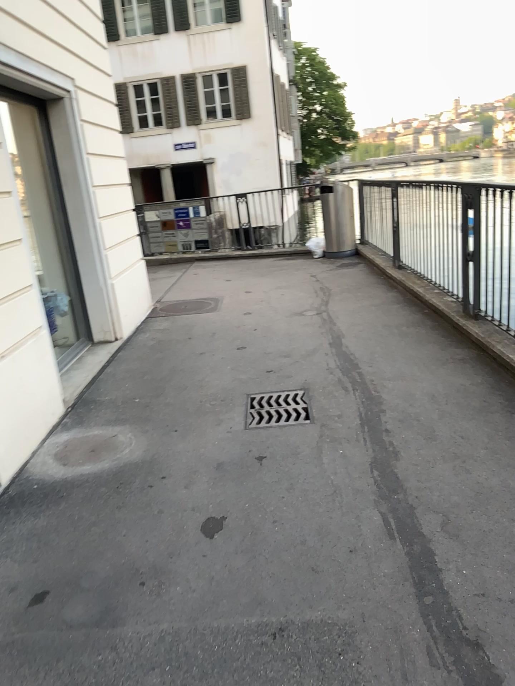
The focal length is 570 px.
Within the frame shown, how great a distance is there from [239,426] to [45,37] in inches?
129

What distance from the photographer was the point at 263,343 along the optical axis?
4852 millimetres

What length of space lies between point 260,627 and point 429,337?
3121 millimetres

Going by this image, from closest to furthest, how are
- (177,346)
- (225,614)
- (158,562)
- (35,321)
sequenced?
(225,614), (158,562), (35,321), (177,346)

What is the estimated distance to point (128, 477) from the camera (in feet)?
9.25

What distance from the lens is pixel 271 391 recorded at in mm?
3787

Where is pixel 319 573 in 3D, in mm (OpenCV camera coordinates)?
(213, 817, 2010)

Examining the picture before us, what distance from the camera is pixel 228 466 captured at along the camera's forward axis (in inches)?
112

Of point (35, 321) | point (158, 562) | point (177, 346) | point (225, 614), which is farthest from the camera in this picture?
point (177, 346)

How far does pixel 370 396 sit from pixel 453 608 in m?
1.80

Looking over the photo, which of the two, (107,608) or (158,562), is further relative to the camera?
(158,562)

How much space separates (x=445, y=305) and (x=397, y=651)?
374 centimetres

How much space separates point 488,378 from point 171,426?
1.96 meters

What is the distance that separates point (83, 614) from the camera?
194cm

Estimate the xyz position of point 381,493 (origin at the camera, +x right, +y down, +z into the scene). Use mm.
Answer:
(526, 654, 2461)

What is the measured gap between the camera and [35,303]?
11.3 feet

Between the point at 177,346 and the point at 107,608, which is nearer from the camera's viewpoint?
the point at 107,608

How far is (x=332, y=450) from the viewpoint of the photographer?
290cm

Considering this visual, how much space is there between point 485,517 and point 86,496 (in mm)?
1750

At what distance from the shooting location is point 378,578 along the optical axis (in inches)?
76.7

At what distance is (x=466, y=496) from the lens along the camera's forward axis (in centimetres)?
237

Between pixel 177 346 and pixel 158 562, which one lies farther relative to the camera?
pixel 177 346

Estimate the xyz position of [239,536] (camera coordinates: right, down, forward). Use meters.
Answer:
(-0.08, 0.77, 2.27)
